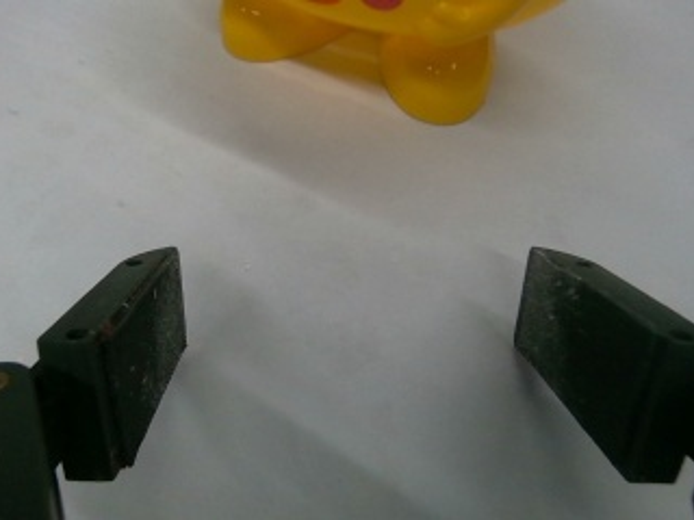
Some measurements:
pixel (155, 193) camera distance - 12.4cm
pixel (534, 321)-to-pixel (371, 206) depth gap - 3.5cm
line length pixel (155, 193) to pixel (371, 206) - 5.8cm
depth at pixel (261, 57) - 14.7cm
